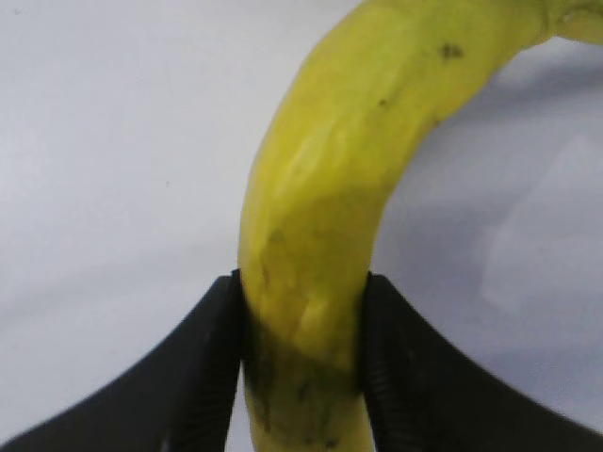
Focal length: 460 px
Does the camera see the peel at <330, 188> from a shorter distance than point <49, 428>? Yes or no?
No
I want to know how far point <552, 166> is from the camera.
Point <552, 166> sits about 17.7 centimeters away.
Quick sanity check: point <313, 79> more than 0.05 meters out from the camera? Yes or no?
Yes
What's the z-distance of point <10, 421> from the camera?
Somewhere near 20.4 centimeters.
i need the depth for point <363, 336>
Somewhere near 10.8 centimeters.
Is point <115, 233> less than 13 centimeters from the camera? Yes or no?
No
